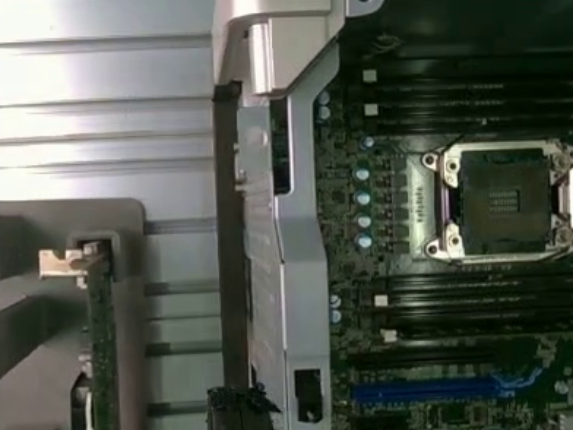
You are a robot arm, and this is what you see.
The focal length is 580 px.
Input: Before the grasp: does the CPU socket fit within a 0.04 m grip aperture?
(A) Yes (B) No
Output: B
Input: How far does the CPU socket lie from the point of view of this shot?
(A) 0.36 m (B) 1.52 m (C) 0.74 m (D) 0.17 m
Output: A
